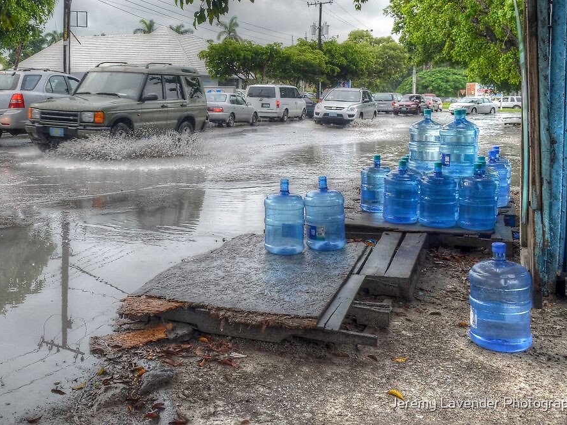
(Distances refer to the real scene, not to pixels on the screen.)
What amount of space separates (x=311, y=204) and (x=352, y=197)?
12.3 feet

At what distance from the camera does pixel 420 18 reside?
79.2 ft

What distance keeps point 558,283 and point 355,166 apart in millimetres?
9026

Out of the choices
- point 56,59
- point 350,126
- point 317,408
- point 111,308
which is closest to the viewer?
point 317,408

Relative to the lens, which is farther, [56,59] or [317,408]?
[56,59]

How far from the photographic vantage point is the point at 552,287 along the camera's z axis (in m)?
5.02

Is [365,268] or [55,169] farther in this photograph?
[55,169]

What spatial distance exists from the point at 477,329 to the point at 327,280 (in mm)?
1122

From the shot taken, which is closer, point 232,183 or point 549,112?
point 549,112

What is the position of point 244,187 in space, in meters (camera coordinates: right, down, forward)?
(-0.64, -0.41, 10.58)

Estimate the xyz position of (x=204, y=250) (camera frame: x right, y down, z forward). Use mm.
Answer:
(-807, 390, 6482)

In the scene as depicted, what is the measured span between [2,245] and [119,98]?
8.50 metres

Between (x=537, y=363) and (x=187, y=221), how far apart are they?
4.95 meters

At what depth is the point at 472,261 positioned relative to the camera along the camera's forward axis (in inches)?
241

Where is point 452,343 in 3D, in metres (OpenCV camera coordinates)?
(1.11, 0.86, 4.20)

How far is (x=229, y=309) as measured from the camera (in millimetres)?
4165

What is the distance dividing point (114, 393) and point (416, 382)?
1685mm

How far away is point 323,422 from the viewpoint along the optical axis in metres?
3.20

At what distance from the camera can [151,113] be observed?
14.8 metres

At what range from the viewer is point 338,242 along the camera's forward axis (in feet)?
18.9

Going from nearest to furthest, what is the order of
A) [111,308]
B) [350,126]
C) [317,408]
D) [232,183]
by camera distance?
[317,408]
[111,308]
[232,183]
[350,126]

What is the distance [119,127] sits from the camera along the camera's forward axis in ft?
45.9

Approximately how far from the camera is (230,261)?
17.5 ft
